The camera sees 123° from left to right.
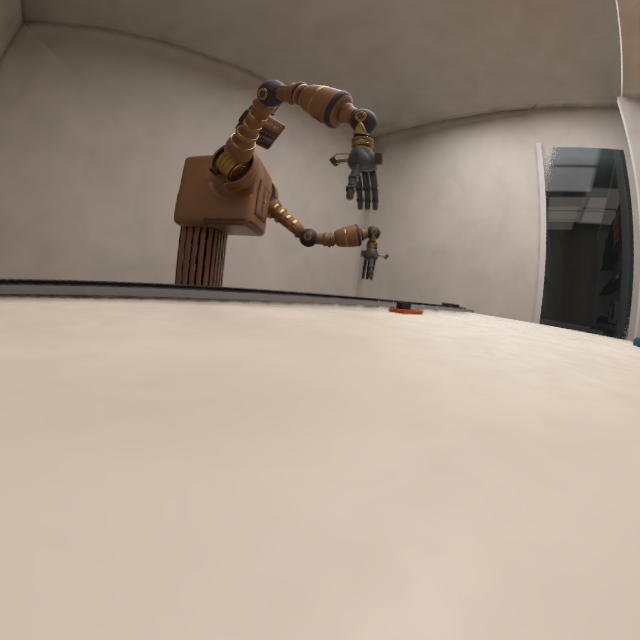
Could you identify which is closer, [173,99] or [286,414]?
[286,414]

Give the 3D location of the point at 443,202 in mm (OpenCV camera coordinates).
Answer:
(1209, -1150, 2599)

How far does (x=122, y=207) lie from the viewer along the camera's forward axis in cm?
166.7

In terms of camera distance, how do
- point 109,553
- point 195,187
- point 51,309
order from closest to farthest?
point 109,553
point 51,309
point 195,187

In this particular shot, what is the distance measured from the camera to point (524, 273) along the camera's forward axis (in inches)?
81.37

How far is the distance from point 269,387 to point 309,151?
10.006ft

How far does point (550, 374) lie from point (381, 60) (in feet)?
8.78

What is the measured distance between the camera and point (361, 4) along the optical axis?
1158 mm

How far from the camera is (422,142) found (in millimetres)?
2706

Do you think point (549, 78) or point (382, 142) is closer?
point (549, 78)

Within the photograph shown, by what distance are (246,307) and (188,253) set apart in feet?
2.78

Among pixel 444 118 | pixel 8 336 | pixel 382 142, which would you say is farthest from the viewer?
pixel 382 142

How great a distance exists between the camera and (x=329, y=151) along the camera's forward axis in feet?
9.29

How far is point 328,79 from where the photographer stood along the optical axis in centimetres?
211.9

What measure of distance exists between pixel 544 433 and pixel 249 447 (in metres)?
0.12

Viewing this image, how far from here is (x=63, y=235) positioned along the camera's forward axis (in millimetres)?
1412

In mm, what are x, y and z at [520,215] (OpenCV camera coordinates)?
(1719, -896, 2051)

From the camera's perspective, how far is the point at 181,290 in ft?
1.78

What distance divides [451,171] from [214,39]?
247.5 centimetres

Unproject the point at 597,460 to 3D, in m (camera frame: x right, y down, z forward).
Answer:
(0.110, 0.056, 0.072)

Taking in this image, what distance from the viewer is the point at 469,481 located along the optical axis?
0.240 feet

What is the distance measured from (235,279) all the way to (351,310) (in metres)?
1.86

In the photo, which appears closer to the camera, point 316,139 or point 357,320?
point 357,320
